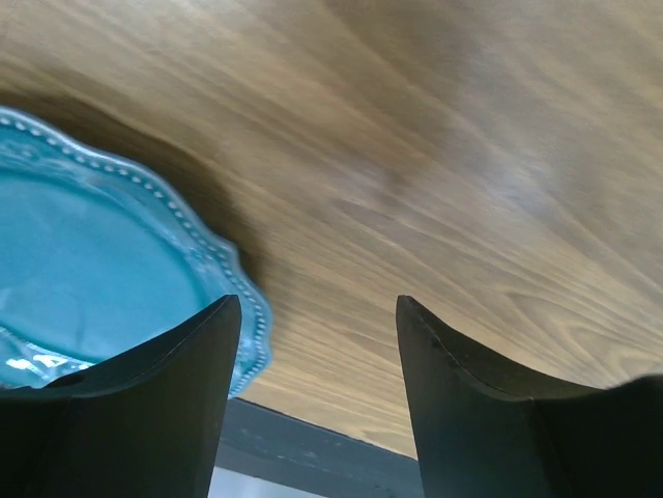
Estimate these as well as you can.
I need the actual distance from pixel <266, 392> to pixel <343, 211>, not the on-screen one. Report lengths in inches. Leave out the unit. 6.5
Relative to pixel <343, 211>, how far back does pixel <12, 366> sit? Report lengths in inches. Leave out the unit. 3.9
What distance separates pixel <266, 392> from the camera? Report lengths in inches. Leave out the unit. 11.0
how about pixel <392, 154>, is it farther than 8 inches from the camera no
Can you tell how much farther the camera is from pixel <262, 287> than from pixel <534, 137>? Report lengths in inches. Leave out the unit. 2.5
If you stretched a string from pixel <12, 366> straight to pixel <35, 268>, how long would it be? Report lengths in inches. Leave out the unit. 5.0
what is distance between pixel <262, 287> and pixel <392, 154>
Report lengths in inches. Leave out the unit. 3.8
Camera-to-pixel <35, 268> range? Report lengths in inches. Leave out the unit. 7.4
